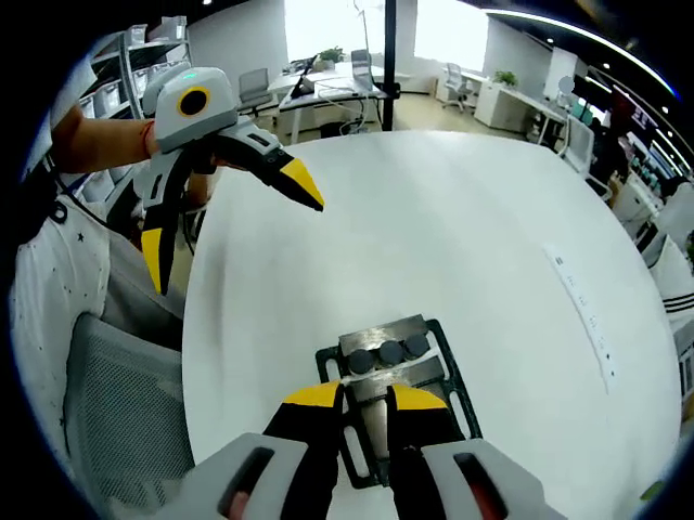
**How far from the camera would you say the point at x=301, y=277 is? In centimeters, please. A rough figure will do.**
Measured from the camera, the point at x=301, y=277 is 28 cm away.

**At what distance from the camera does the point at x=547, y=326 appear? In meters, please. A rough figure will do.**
The point at x=547, y=326 appears at a camera distance of 0.23 m.

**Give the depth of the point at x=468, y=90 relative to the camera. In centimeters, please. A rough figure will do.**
Seen from the camera, the point at x=468, y=90 lies at a depth of 267 cm.

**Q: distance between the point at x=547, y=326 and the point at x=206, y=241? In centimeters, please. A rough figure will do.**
The distance separating the point at x=547, y=326 and the point at x=206, y=241 is roughly 54 cm.

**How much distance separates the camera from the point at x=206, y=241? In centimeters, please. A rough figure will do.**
From the lens, the point at x=206, y=241 is about 33 cm away.

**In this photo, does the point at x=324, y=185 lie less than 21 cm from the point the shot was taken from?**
no

